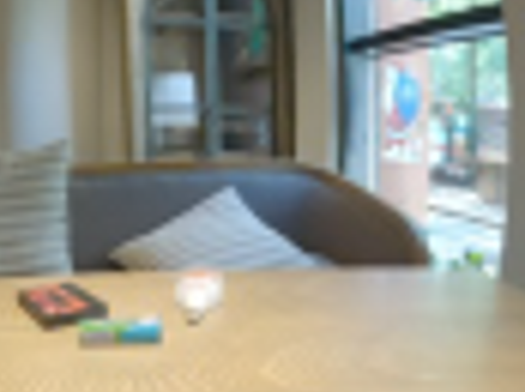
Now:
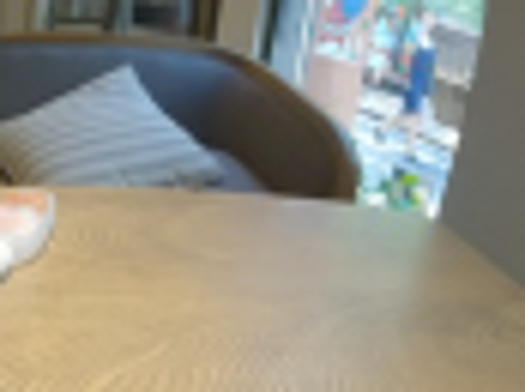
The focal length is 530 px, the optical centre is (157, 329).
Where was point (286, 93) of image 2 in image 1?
[363, 197]
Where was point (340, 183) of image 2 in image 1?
[415, 258]
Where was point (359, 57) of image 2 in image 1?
[420, 156]
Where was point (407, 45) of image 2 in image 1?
[457, 137]
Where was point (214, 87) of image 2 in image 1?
[303, 199]
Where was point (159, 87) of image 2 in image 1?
[259, 204]
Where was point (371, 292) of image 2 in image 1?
[438, 312]
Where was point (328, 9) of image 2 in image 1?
[388, 116]
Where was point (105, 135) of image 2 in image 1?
[221, 246]
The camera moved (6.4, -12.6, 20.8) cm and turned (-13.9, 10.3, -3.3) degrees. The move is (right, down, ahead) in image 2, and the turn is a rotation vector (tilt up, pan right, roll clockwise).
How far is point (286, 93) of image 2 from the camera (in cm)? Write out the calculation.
Same point in image 1: (363, 197)
Lens distortion: too large to triangulate
Estimated depth ≈ 121.2 cm
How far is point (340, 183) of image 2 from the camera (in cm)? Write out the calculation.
Same point in image 1: (415, 258)
Lens distortion: too large to triangulate
Estimated depth ≈ 108.7 cm
